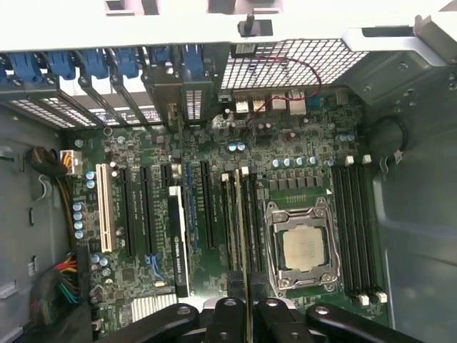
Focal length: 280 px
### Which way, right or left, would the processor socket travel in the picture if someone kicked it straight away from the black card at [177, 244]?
Right

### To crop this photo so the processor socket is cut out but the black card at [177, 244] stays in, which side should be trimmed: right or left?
Right

